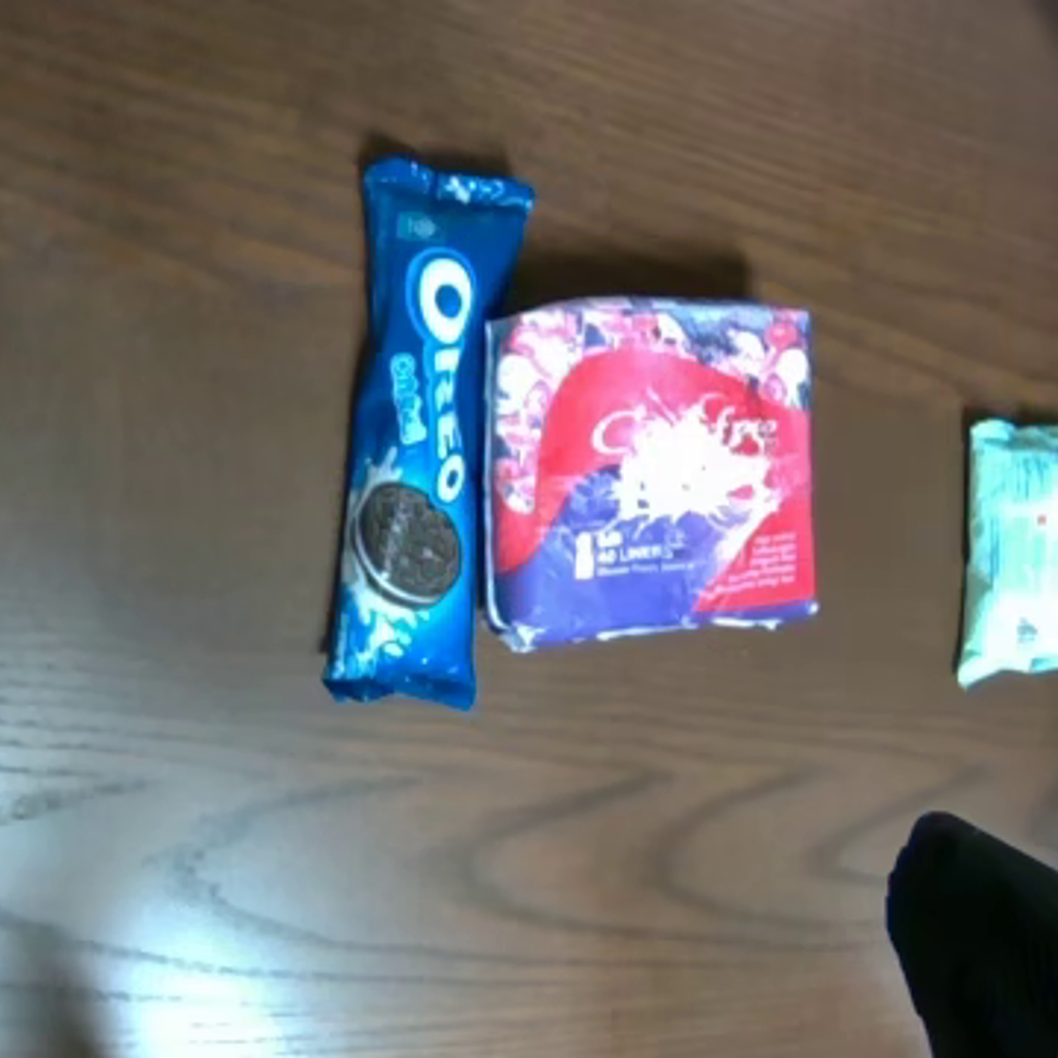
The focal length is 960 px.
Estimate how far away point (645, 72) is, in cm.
38.8
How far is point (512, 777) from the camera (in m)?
0.400
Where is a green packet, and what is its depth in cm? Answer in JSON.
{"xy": [1041, 465], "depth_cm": 45.6}
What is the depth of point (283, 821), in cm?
36.9
